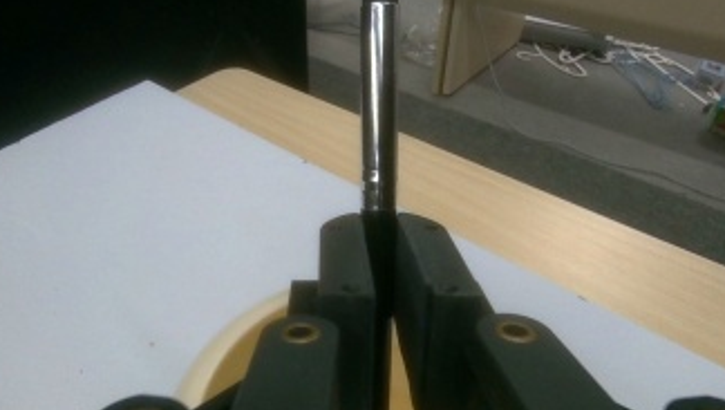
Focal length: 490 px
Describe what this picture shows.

A dark gripper holds an upright rod with a shiny upper part above a round, cream-coloured object on a pale sheet, with a light wood-coloured table edge and a cluttered floor behind.

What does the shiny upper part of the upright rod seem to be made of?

Silver-coloured metal

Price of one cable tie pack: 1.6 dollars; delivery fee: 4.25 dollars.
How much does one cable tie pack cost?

1.6 dollars

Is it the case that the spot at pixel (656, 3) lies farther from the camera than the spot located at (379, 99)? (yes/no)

Yes

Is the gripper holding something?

Yes, something is held between its fingers.

